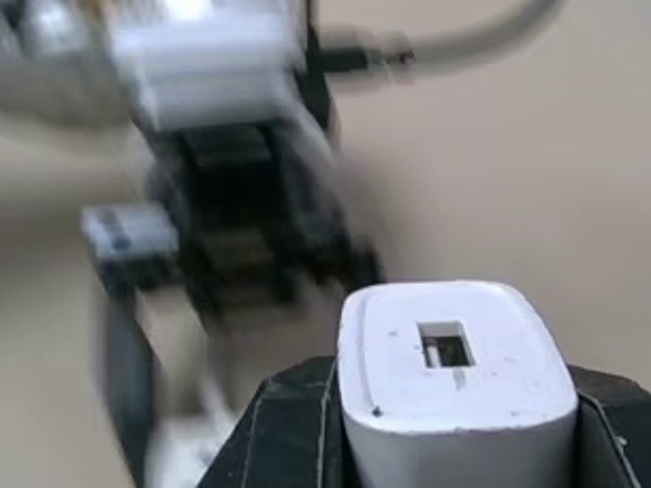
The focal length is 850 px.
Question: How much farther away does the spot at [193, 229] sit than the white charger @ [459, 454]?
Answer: 188 millimeters.

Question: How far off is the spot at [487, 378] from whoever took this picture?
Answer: The depth is 77 millimeters.

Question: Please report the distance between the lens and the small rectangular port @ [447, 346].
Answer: Close to 84 millimeters.

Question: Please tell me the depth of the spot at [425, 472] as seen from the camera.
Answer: Roughly 71 millimeters.

